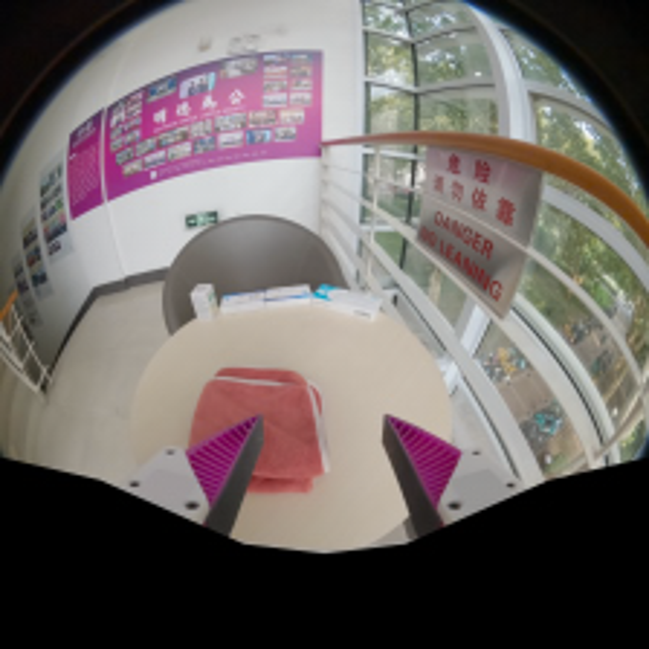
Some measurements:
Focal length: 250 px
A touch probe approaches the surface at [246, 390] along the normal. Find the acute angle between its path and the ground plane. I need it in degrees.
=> 84 degrees.
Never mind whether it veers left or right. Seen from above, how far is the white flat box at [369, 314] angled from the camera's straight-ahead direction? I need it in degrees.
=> 70 degrees.
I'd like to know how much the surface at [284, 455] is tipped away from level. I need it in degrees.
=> 24 degrees.
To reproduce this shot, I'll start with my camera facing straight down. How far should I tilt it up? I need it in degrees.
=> 51 degrees.
